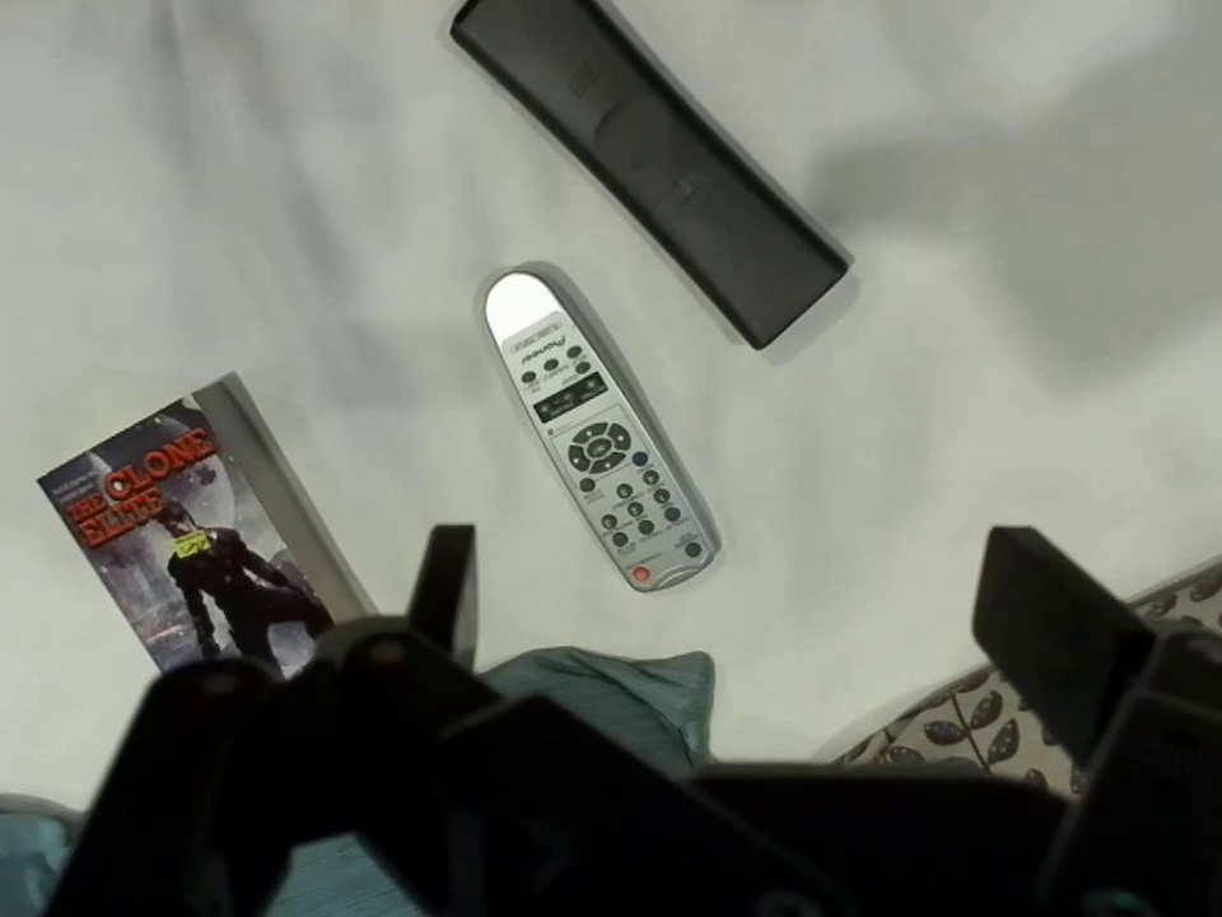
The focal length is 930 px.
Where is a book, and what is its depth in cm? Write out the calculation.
Location: (180, 501)
Edges: (117, 604), (305, 493)
Apparent span = √((305 - 117)² + (604 - 493)²) = 218 px
Real span ≈ 11.3 cm
Depth = focal length × real span / apparent span = 930 × 11.3 / 218 = 48.2 cm
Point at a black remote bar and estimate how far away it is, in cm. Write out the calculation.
Location: (554, 49)
Edges: (607, 185), (688, 105)
Apparent span = √((688 - 607)² + (185 - 105)²) = 114 px
Real span ≈ 4.6 cm
Depth = focal length × real span / apparent span = 930 × 4.6 / 114 = 37.5 cm
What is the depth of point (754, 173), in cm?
39.2
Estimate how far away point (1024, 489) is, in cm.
42.3
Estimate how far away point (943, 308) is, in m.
0.407
